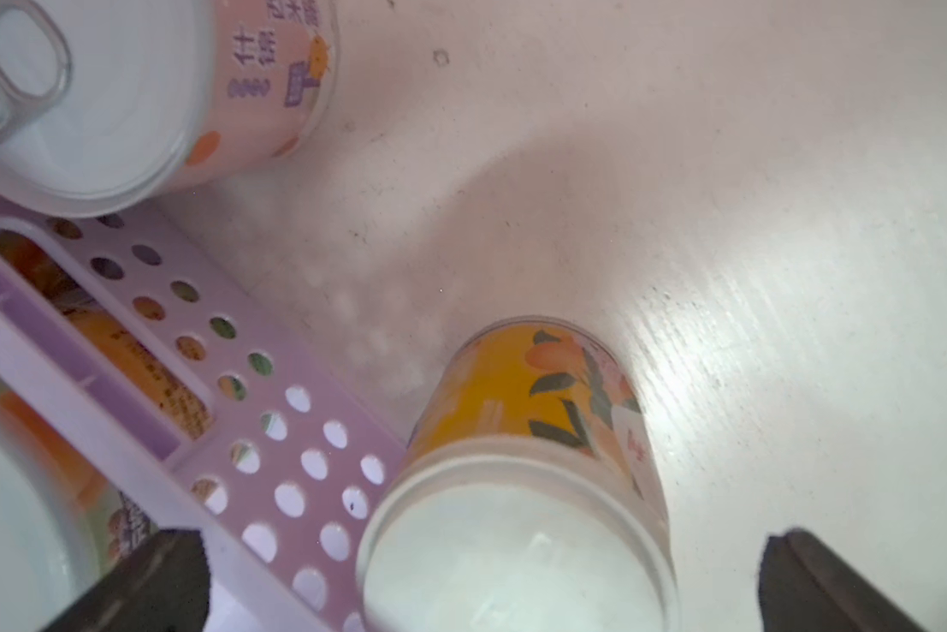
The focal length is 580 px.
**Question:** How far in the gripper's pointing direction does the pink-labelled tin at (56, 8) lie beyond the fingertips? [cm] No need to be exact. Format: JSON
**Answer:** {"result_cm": 6}

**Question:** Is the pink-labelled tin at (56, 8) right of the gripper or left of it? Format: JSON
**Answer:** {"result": "left"}

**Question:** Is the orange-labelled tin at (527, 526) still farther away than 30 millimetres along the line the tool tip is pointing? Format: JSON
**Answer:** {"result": false}

